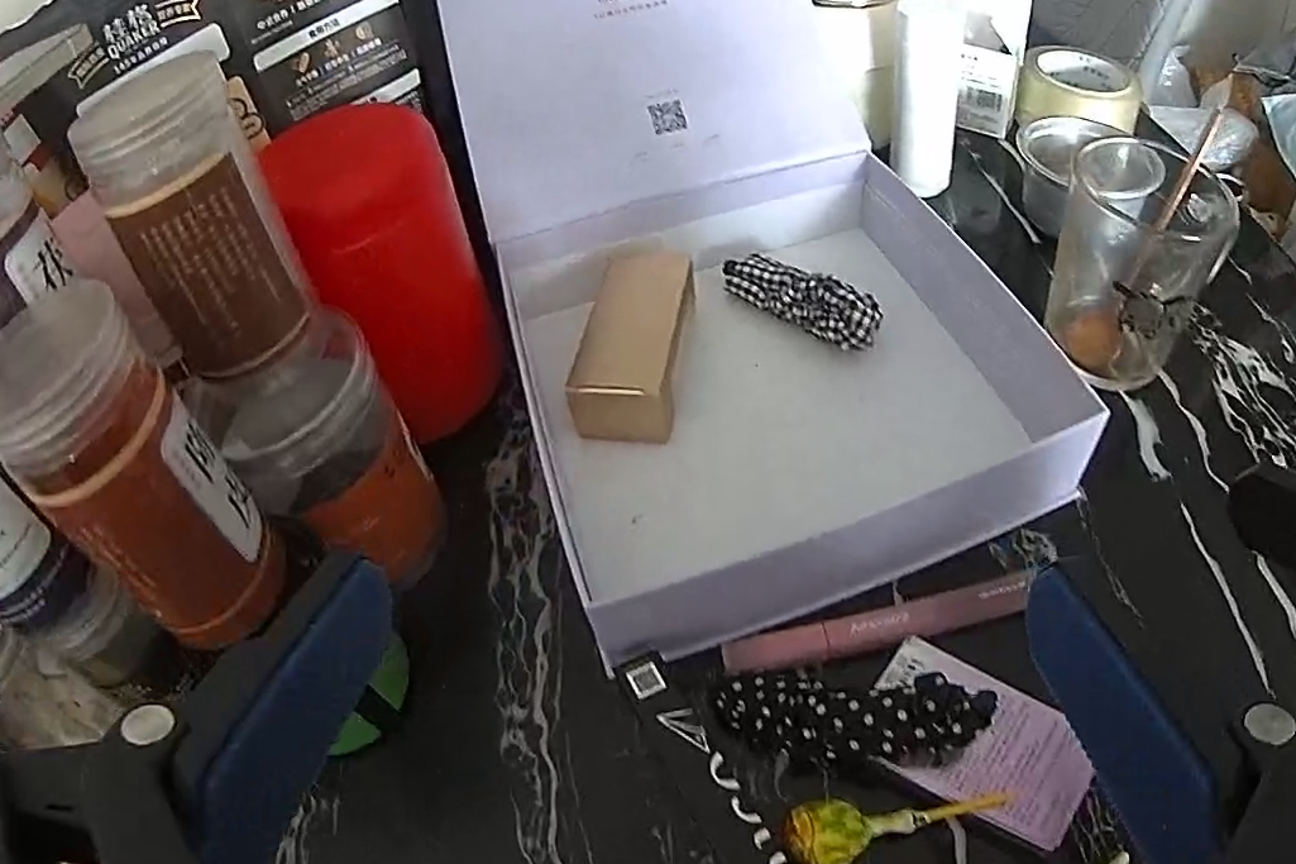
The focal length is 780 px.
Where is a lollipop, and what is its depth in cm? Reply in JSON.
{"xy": [832, 838], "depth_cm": 21.1}
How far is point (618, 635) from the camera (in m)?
0.26
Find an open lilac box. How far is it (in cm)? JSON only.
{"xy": [959, 502], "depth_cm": 28.3}
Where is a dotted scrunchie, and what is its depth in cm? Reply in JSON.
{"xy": [851, 720], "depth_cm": 23.4}
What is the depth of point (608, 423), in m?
0.35
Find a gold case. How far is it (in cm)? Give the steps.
Position in the image: (632, 344)
Opposite edges: (581, 336), (678, 352)
Apparent size = sqrt((678 - 581)^2 + (352 - 336)^2) = 98 px
Real size: about 4.7 cm
Distance from the camera = focal length * real size / apparent size = 780 * 4.7 / 98 = 37.4 cm
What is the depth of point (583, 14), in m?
0.43
